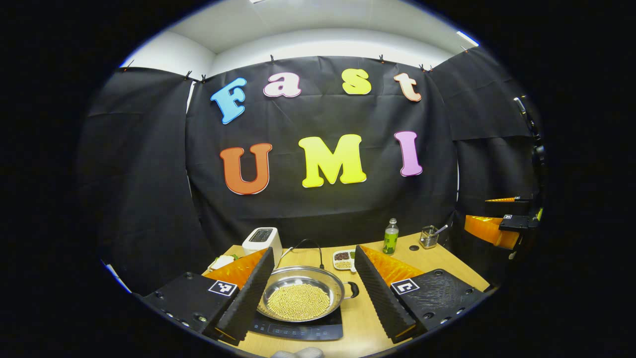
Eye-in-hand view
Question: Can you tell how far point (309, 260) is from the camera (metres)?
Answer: Point (309, 260) sits about 0.639 m away.

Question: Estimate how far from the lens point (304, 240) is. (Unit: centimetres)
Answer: Close to 79.1 cm.

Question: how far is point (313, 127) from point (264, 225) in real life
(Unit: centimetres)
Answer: I'd say 65.7 cm.

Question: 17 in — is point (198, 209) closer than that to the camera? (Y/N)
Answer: N

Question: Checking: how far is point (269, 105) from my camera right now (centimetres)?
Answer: Approximately 76.5 cm.

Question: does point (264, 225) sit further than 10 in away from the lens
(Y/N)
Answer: Y

